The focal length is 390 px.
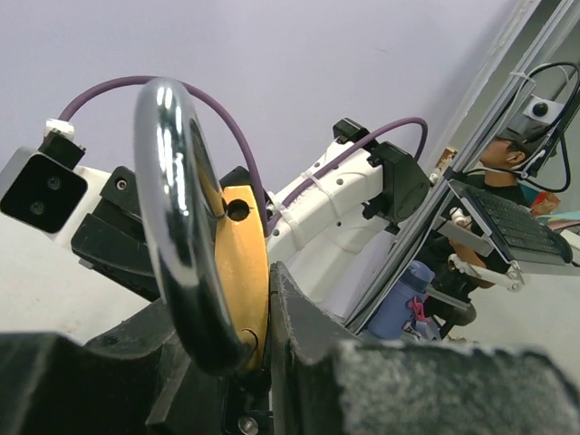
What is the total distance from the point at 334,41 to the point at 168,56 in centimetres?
31.7

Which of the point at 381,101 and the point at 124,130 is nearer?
the point at 124,130

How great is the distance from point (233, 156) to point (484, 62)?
0.544 m

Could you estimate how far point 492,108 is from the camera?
757 mm

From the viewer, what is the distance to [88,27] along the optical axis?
659 millimetres

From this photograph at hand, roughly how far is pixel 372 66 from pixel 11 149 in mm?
734

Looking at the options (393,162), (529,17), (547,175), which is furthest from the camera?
(529,17)

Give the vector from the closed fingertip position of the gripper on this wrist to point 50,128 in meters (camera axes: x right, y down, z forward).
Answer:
(-0.137, -0.076, 0.092)

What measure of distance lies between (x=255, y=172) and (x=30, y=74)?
599mm

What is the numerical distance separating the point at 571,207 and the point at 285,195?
3.071 meters

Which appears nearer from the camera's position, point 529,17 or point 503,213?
point 503,213

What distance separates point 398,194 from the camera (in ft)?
1.456

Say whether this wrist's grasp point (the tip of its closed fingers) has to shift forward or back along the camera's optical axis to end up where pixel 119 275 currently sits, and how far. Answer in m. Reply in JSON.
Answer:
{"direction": "forward", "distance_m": 0.086}

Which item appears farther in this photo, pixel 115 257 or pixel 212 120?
pixel 212 120

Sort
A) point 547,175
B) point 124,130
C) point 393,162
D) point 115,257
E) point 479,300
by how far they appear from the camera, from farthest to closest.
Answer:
point 479,300, point 124,130, point 547,175, point 393,162, point 115,257

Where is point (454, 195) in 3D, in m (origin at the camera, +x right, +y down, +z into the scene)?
(0.326, -0.044, 0.810)

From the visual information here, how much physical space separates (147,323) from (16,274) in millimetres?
626

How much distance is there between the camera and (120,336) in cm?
7.2

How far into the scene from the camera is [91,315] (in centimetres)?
57.2

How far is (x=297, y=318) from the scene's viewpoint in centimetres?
8.9

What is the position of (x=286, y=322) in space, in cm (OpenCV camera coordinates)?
(-0.1, 2.3, 8.6)

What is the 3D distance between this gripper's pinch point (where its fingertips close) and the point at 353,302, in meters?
0.822

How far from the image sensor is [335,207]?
41.7cm

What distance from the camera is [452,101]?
84.9 cm

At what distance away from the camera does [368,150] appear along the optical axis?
17.93 inches

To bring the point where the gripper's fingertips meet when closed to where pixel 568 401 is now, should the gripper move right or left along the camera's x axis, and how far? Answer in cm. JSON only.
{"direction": "right", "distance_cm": 4.0}

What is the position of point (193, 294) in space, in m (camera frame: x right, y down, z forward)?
(-0.015, 0.012, 0.061)
